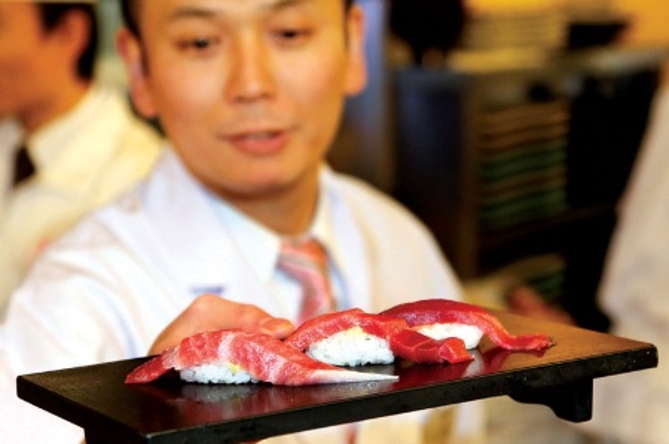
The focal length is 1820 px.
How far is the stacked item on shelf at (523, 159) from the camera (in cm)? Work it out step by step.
Endpoints: (523, 105), (523, 222)
Real size ≈ 17.9 cm
Size in the image = 222 - 105 = 117 px
Distance from the camera = focal length · real size / size in the image = 1820 · 17.9 / 117 = 278.4 cm
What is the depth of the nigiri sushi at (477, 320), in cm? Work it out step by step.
Endpoints: (397, 305), (552, 343)
Real size ≈ 8.4 cm
Size in the image = √((552 - 397)² + (343 - 305)²) = 160 px
Distance from the camera = focal length · real size / size in the image = 1820 · 8.4 / 160 = 95.5 cm
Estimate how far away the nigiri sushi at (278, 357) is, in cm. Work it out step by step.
Endpoints: (128, 375), (398, 377)
Real size ≈ 13.5 cm
Size in the image = √((398 - 128)² + (377 - 375)²) = 270 px
Distance from the camera = focal length · real size / size in the image = 1820 · 13.5 / 270 = 91.0 cm
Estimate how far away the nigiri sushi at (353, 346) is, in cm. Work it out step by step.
Endpoints: (287, 337), (393, 362)
Real size ≈ 5.5 cm
Size in the image = √((393 - 287)² + (362 - 337)²) = 109 px
Distance from the camera = focal length · real size / size in the image = 1820 · 5.5 / 109 = 91.8 cm
